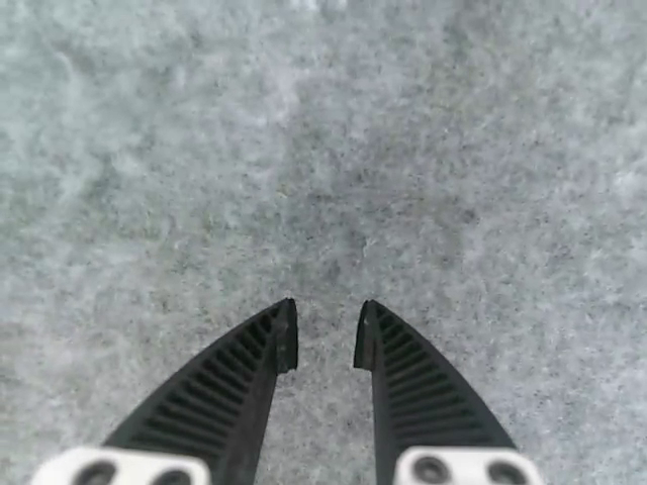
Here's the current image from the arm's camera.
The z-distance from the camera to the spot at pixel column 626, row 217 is 15.1 cm.
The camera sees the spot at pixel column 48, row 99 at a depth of 13.0 cm.
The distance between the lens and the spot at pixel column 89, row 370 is 13.8 cm.
